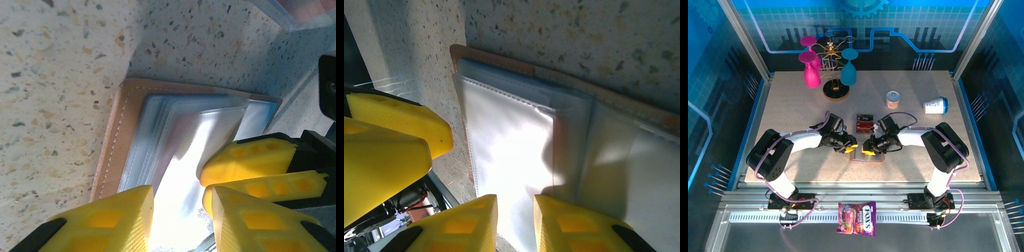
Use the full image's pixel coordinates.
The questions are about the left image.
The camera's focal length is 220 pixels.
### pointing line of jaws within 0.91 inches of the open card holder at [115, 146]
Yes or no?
no

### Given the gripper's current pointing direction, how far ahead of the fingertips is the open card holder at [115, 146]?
About 1.1 centimeters, forward only.

